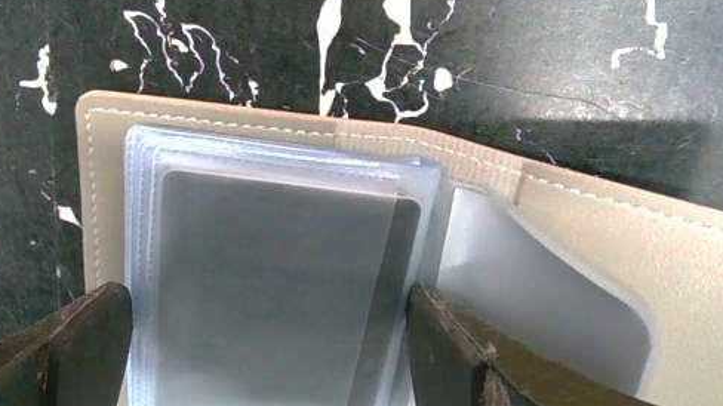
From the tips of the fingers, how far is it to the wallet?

Approx. 99 millimetres.

